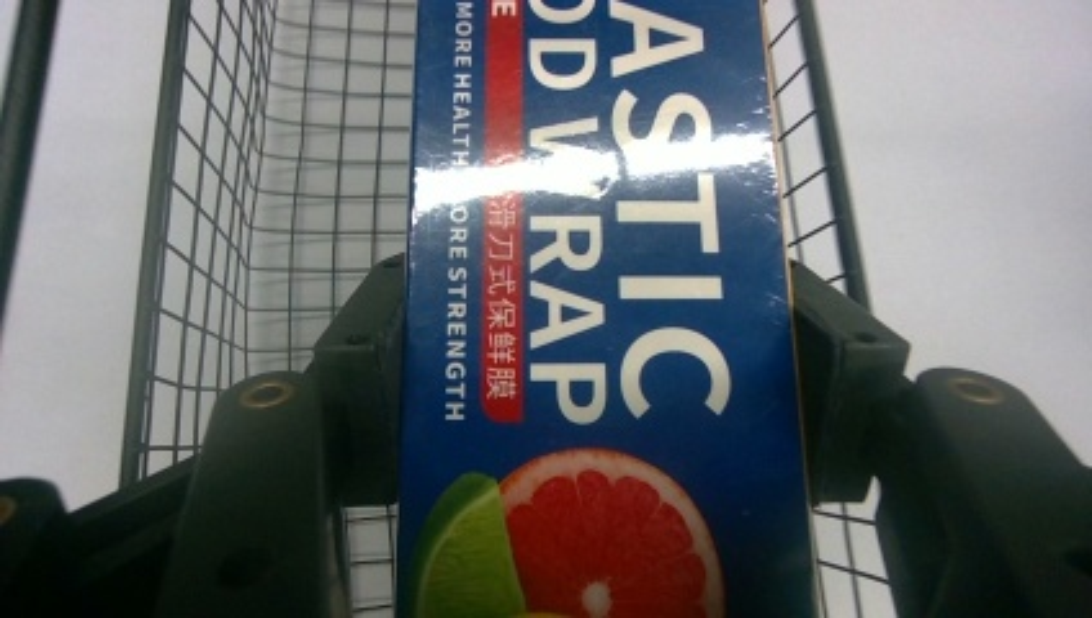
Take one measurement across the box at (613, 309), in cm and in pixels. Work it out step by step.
Actual size ~ 4.4 cm
Edge pixels: (408, 309), (789, 309)
Size in the image = 789 - 408 = 381 px
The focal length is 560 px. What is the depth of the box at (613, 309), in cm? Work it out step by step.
Depth = focal length * actual size / size in the image = 560 * 4.4 / 381 = 6.5 cm
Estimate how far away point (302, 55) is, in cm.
19.8
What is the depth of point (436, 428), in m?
0.061
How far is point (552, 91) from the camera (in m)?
0.069
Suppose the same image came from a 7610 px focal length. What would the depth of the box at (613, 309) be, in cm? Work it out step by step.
Depth = focal length * actual size / size in the image = 7610 * 4.4 / 381 = 87.9 cm
